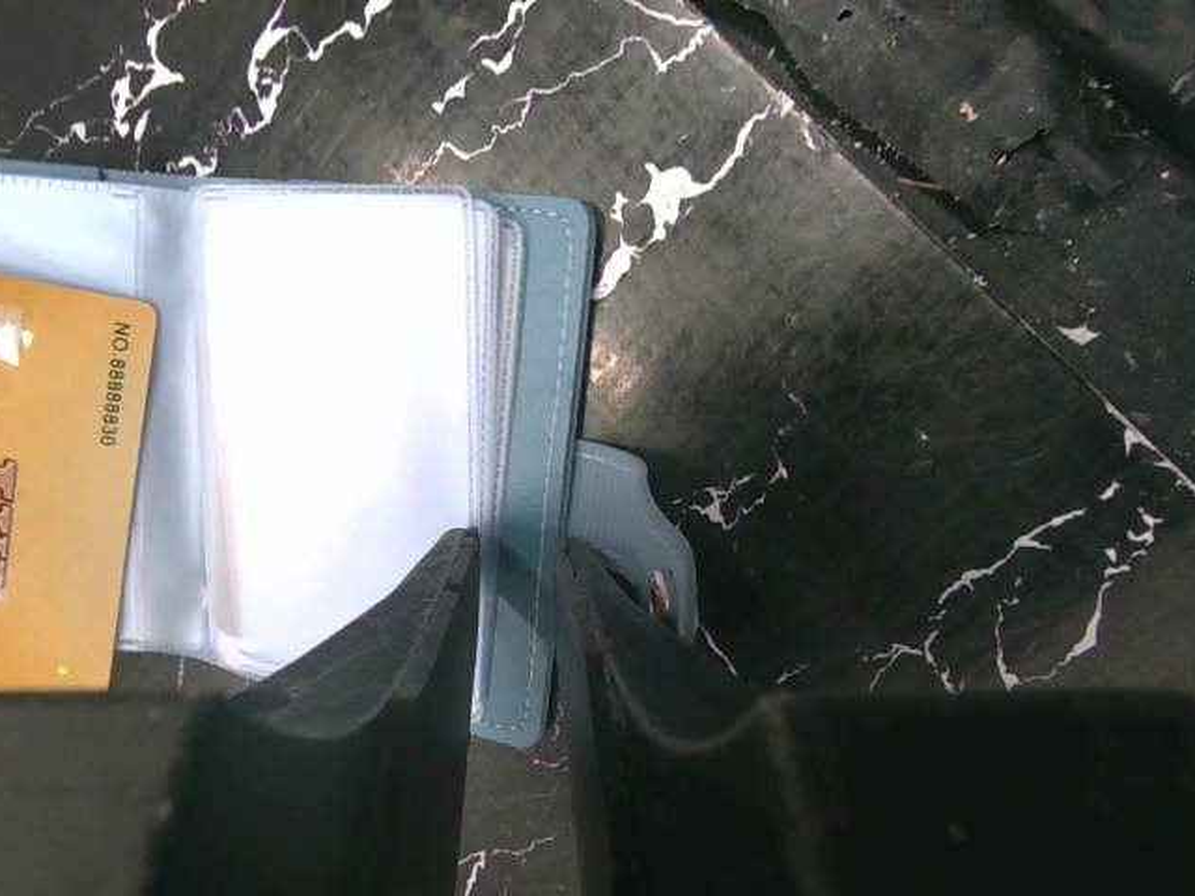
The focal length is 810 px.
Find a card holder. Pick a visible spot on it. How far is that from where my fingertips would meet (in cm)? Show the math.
Where the fingertips would meet: at (513, 552), depth ≈ 14.9 cm
Card holder: at (346, 394), depth ≈ 15.0 cm
Forward = object depth − fingertip depth = 15.0 − 14.9 = 0.1 cm
Right of the fingertips ≈ -3.1 cm
Down from the fingertips ≈ -2.9 cm
Total distance = √(forward² + right² + down²) = √(0.1² + (-3.1)² + (-2.9)²) = 4.2 cm
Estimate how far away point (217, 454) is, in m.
0.16
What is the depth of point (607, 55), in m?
0.13
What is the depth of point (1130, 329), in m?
0.13
